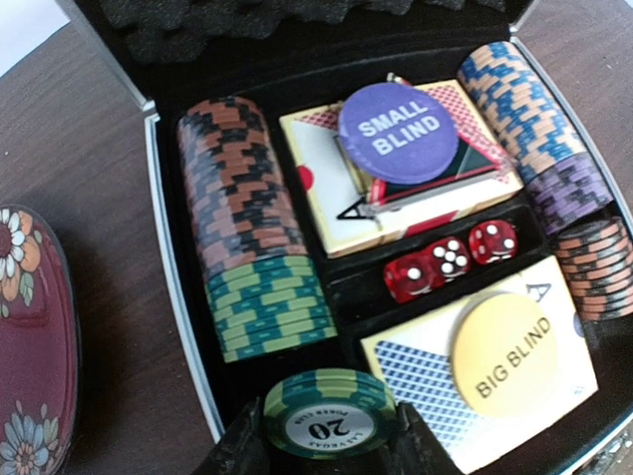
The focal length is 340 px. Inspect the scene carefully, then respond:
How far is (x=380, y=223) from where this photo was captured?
0.123 metres

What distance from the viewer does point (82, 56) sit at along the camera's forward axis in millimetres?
200

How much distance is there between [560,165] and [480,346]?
8.3cm

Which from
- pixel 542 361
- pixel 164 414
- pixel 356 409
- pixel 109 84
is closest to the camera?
pixel 356 409

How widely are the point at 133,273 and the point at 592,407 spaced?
217 millimetres

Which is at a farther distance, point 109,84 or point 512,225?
point 109,84

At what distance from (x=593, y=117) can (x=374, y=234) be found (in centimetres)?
20.2

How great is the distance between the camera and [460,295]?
4.73 inches

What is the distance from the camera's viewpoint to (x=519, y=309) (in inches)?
4.19

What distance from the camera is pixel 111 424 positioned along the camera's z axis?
0.122 metres

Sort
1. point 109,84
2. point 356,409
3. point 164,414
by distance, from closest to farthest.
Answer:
1. point 356,409
2. point 164,414
3. point 109,84

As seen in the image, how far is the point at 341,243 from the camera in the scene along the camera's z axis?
0.121m

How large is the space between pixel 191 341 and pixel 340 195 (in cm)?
7.6

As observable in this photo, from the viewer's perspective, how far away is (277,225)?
108mm

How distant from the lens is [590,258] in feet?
0.345

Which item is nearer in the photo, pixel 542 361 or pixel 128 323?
pixel 542 361

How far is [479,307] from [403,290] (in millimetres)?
30

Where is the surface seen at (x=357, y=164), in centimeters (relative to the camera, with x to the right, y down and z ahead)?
(1.5, -2.6, 11.8)

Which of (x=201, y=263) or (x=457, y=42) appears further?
(x=457, y=42)

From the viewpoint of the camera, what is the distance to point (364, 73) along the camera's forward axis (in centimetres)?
13.6

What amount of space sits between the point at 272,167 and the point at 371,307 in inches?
2.63

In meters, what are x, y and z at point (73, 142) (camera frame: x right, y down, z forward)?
(-0.156, -0.062, 0.171)

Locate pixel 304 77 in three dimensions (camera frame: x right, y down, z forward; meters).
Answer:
(-0.005, -0.067, 0.131)
